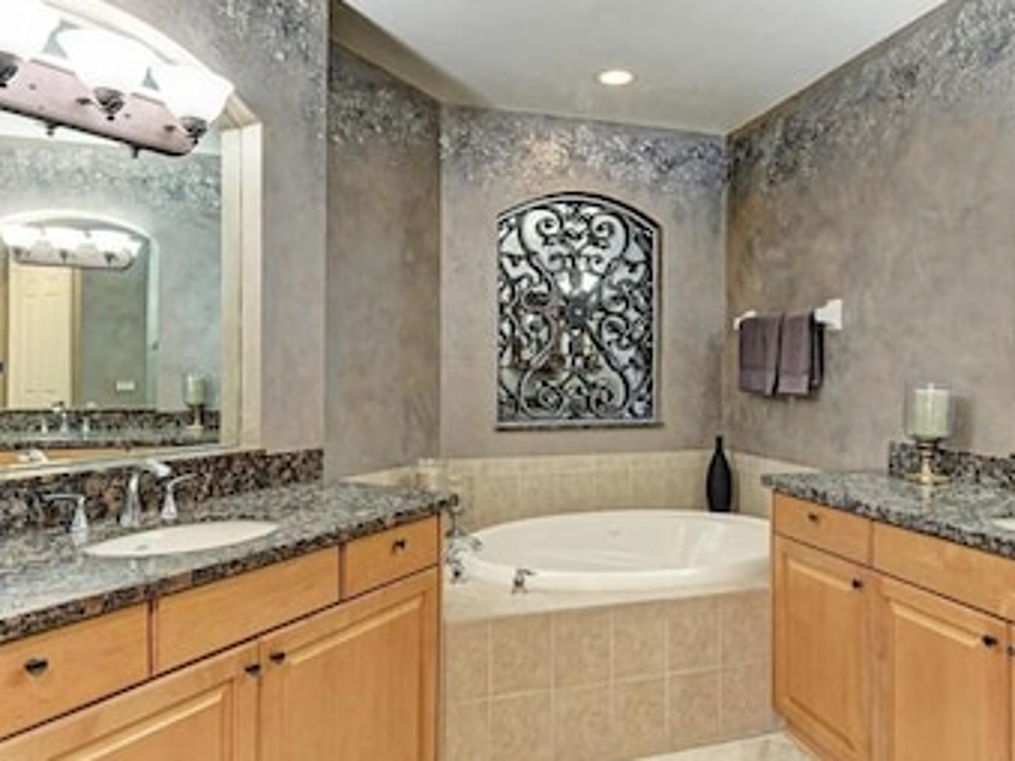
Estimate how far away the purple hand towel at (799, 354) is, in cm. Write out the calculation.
Edges: (802, 312), (797, 397)
Real size ~ 36.9 cm
Size in pixels = sqrt((802 - 797)**2 + (397 - 312)**2) = 85 px
Focal length ~ 770 px
Depth = focal length * real size / size in pixels = 770 * 36.9 / 85 = 334.3 cm
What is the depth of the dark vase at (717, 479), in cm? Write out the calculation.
Edges: (719, 435), (719, 513)
Real size ~ 39.4 cm
Size in pixels = 513 - 435 = 78 px
Depth = focal length * real size / size in pixels = 770 * 39.4 / 78 = 388.9 cm
